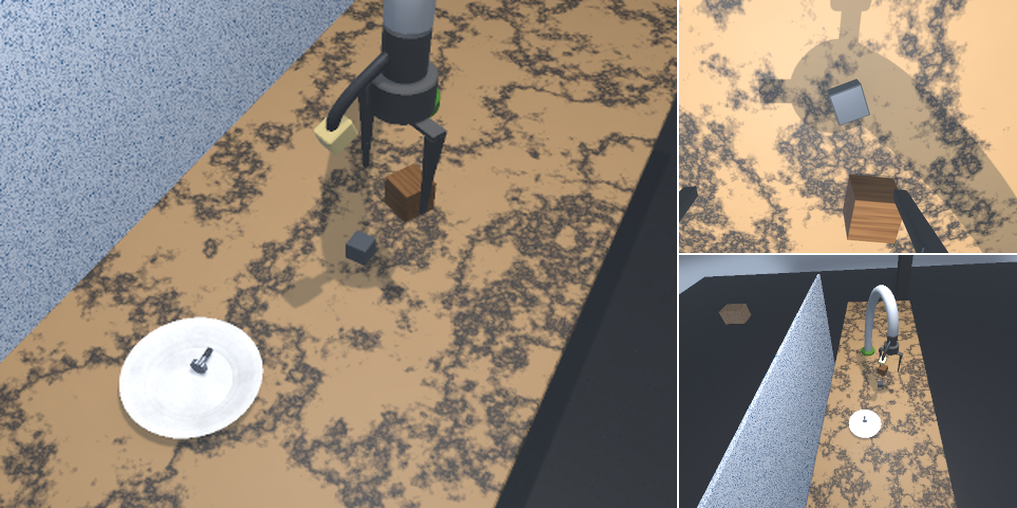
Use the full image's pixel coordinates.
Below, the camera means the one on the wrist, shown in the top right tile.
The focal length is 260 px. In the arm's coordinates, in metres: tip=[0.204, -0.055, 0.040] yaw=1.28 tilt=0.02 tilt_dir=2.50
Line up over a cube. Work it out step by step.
Cube: at (849, 101)
Going straight down, the gripper lands at: (806, 112)
Gap right in the image ≈ 0.037 m
Gap up in the image ≈ 0.017 m
Image right, in the arm's axes = (cos(yaw), sin(yaw)) = (cos(1.28), sin(1.28)) = (0.287, 0.958)
Image up, in the arm's axes = (-sin(yaw), cos(yaw)) = (-0.958, 0.287)
Move = gap right × image right + gap up × image up = 0.037 × (0.287, 0.958) + 0.017 × (-0.958, 0.287) = (-0.006, 0.040) m
Target = tip + move = (0.204, -0.055) + (-0.006, 0.040) = (0.198, -0.015) m
Distance to move = √((-0.006)² + 0.040²) = 0.040 m
Already lined up (within 0.02 m)? 0.040 ≥ 0.02, so no
